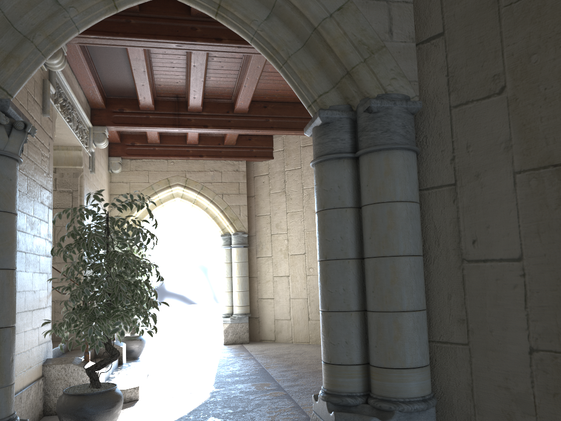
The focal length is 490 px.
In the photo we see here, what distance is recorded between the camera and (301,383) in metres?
4.54

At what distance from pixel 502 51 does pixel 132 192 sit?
6.44m

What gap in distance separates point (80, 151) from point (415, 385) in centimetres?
466

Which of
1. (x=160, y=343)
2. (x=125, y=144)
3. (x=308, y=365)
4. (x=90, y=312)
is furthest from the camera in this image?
(x=160, y=343)

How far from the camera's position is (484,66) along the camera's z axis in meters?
2.01

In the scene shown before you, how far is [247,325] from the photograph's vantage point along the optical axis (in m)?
7.65

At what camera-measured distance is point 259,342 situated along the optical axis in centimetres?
768

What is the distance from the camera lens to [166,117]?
614 cm

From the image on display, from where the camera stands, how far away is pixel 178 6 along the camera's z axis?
3971 millimetres

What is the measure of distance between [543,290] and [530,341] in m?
0.20

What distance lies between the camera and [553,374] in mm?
1768

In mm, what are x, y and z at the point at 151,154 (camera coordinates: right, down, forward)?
(-2002, -1222, 7530)

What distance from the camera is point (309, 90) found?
89.2 inches

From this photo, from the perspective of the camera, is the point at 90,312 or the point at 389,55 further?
the point at 90,312

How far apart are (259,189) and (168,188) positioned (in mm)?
1474

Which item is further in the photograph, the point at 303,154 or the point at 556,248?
the point at 303,154

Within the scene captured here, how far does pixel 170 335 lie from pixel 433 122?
7957 mm

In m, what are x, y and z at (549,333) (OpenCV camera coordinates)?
(0.99, 0.37, 1.78)

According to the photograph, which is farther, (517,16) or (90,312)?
(90,312)

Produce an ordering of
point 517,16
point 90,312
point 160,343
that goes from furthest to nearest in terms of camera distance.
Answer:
point 160,343
point 90,312
point 517,16

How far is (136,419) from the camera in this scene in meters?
3.54

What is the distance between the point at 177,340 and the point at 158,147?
3300 millimetres

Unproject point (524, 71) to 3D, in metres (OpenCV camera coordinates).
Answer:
(0.95, -0.63, 1.88)
